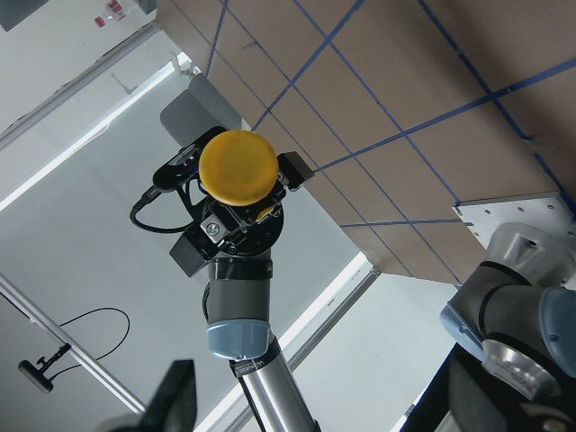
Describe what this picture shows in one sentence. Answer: A robot arm holds a rounded orange-yellow object in its gripper near a brown surface marked with blue lines, with metal rails and a pale floor or wall behind it.
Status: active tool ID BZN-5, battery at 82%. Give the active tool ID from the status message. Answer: BZN-5
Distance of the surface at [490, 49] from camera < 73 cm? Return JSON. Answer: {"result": true}
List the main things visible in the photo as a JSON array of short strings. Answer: ["robot arm with a gripper", "rounded orange-yellow object", "brown tiled surface with blue lines", "base of a robot arm", "metal mounting plate", "metal rails", "camera-like device with a black cable", "clear bottle"]
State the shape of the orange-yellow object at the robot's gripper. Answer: Rounded, roughly circular
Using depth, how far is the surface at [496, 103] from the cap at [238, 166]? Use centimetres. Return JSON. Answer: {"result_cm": 50.7}
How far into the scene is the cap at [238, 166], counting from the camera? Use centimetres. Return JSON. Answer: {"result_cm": 27.9}
